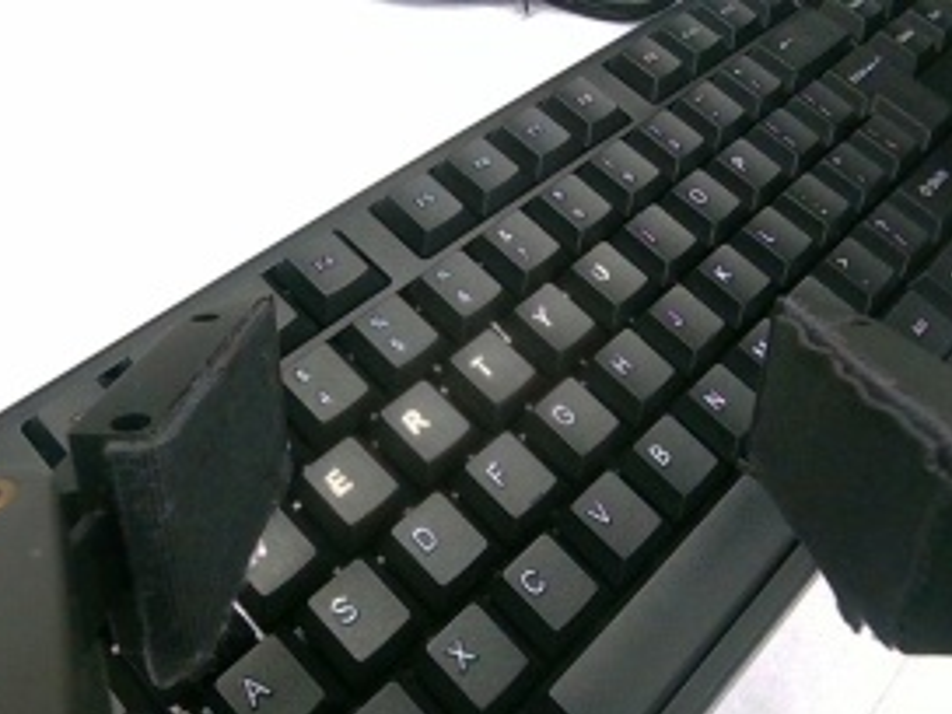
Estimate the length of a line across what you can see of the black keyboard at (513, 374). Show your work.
Real size: about 13.0 cm
Endpoints: (392, 177), (712, 699)
Size in the image = sqrt((712 - 392)^2 + (699 - 177)^2) = 612 px
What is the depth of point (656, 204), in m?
0.187
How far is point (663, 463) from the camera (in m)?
0.150
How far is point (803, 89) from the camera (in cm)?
21.7
